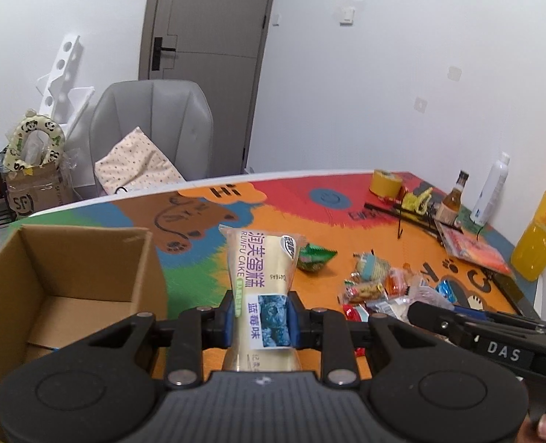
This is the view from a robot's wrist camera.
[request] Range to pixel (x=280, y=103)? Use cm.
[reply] 167.9 cm
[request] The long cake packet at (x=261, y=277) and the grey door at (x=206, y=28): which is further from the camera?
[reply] The grey door
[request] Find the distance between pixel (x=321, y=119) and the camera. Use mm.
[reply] 1389 mm
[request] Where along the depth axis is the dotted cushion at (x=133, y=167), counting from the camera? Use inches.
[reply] 34.0 in
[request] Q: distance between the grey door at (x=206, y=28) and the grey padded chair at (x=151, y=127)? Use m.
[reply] 1.087 m
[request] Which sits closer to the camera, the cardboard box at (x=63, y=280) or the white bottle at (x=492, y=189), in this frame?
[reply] The cardboard box
